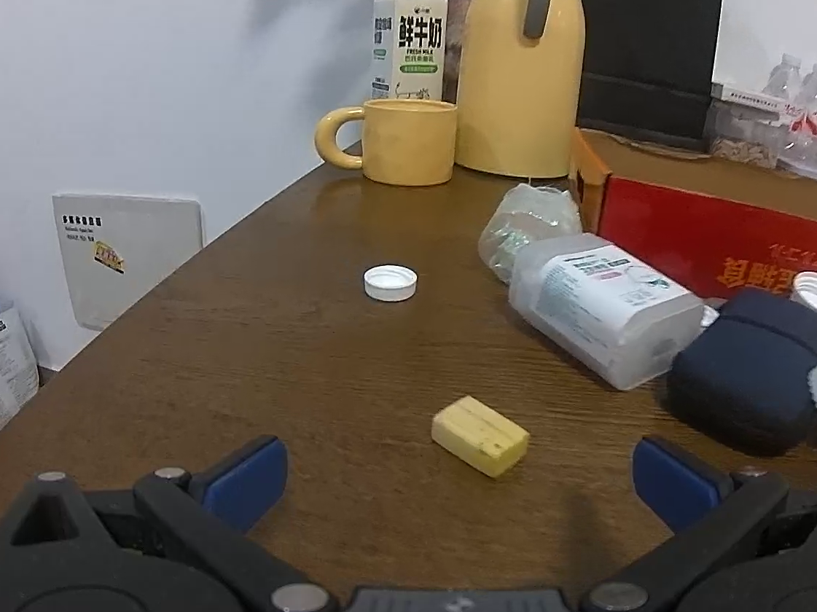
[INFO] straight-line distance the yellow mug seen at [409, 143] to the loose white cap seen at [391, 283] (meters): 0.245
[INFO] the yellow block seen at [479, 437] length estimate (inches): 1.4
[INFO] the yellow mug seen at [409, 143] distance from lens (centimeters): 50.6
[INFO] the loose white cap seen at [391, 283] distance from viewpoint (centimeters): 30.8
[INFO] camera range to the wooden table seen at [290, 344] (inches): 10.2
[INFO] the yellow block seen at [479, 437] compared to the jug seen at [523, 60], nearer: yellow block
